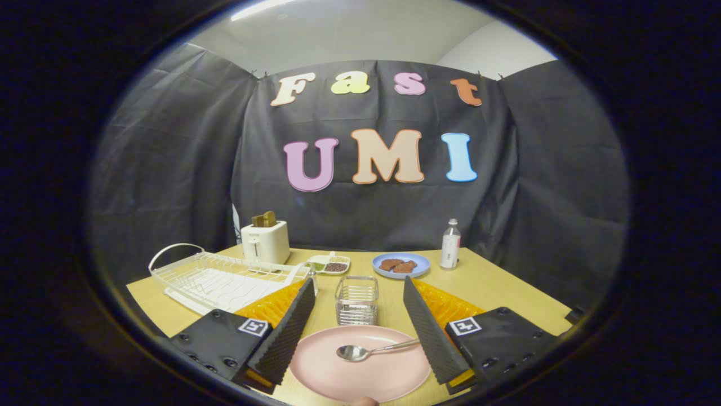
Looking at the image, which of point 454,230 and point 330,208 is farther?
point 330,208

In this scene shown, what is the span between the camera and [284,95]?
2.860 ft

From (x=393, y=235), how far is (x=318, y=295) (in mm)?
602

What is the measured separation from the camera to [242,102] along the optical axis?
0.802m

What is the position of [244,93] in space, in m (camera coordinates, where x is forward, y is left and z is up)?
(0.786, 0.811, 0.905)

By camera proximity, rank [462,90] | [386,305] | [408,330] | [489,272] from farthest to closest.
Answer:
[462,90] > [489,272] > [386,305] > [408,330]

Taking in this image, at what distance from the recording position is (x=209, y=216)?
2.369ft

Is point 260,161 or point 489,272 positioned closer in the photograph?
point 489,272

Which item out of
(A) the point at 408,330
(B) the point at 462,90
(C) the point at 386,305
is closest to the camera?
(A) the point at 408,330

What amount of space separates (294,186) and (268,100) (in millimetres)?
710

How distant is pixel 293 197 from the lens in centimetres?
94.0

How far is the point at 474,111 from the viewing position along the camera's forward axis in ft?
2.882

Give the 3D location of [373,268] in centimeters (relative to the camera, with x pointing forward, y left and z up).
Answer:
(62.9, -2.9, -23.9)

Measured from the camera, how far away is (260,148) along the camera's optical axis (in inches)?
34.55

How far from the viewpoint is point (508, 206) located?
0.852 meters

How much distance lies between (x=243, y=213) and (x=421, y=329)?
108.9cm

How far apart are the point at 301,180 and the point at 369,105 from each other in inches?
24.76

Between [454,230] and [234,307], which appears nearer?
[234,307]

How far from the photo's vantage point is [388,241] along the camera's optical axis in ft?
3.145

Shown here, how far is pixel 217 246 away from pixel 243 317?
3.409 feet

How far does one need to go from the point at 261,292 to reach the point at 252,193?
72.5cm

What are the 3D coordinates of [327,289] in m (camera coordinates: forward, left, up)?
(0.465, 0.104, -0.253)

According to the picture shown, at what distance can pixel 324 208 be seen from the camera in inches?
37.56
